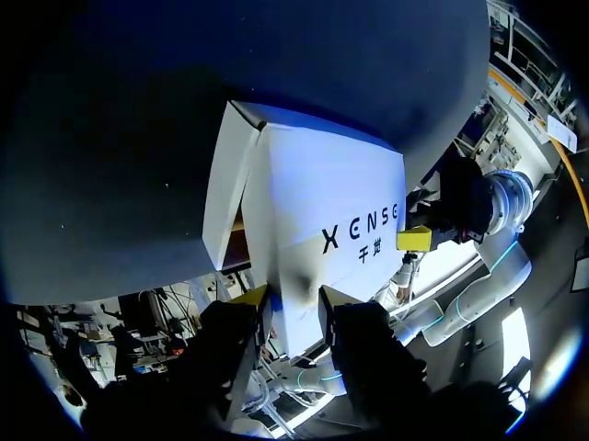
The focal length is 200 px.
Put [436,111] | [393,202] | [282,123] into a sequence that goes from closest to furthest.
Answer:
[282,123], [393,202], [436,111]

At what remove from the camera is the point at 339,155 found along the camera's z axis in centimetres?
12.0

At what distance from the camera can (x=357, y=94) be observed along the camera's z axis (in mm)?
142

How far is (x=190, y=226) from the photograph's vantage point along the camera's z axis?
0.161 metres

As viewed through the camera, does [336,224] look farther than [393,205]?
No

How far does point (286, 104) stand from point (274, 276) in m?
0.114

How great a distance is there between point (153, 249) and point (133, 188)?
80 mm

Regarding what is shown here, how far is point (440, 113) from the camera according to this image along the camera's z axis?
0.851 ft

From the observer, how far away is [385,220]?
189mm

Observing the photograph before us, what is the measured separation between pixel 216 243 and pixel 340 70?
0.166 m

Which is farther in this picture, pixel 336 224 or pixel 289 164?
pixel 336 224

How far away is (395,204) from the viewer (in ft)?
0.660

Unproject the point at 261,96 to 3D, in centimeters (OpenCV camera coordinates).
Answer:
(-2.2, -7.5, 10.5)

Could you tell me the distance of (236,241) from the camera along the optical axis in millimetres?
230

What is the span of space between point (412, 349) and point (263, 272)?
4915mm

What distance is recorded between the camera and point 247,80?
9.1 centimetres

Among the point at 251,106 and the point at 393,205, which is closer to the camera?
the point at 251,106

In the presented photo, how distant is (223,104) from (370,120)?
15.5 cm

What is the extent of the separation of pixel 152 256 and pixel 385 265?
260 mm

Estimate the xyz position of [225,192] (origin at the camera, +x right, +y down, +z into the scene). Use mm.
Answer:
(-43, -14, 114)

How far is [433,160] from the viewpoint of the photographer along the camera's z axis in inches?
19.17

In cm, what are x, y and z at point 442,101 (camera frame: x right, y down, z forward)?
(26.0, -20.4, 22.6)

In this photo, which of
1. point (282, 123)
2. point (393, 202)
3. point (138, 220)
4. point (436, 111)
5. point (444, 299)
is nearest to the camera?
point (282, 123)
